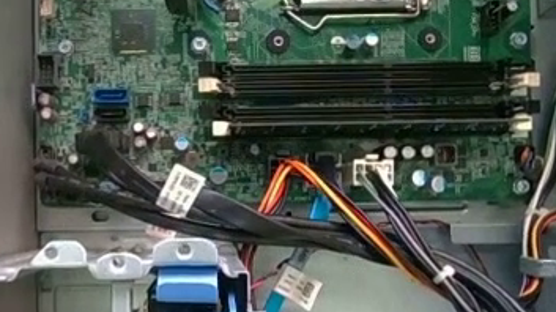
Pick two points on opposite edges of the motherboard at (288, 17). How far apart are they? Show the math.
True size ≈ 24.3 cm
Opposite edges: (38, 17), (530, 17)
Size in pixels = 530 − 38 = 492 px
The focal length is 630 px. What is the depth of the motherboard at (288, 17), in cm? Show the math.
Depth = focal length × true size / size in pixels = 630 × 24.3 / 492 = 31.1 cm
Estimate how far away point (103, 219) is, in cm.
32.1
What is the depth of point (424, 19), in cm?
30.6
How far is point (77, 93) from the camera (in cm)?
30.8
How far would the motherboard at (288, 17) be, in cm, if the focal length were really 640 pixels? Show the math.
Depth = focal length × true size / size in pixels = 640 × 24.3 / 492 = 31.6 cm
